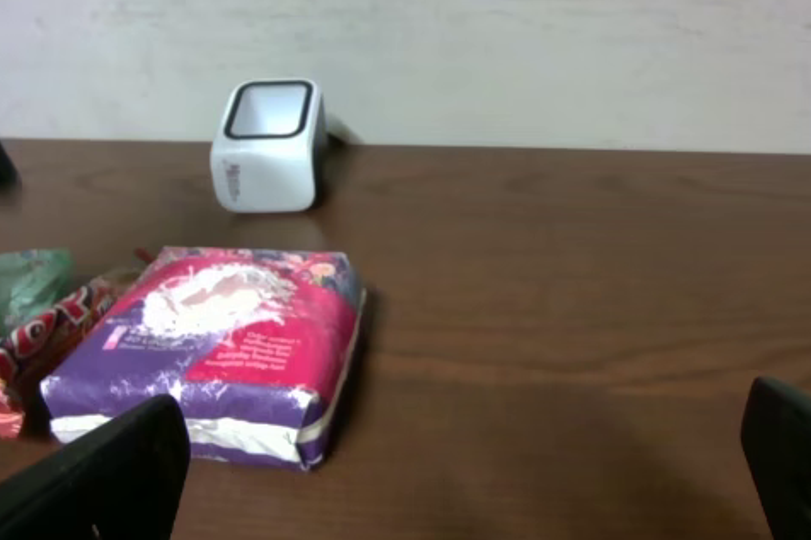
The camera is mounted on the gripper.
the teal wrapper at column 17, row 283 left or right of hand: Left
gripper advance to level with the teal wrapper at column 17, row 283: 23.4 cm
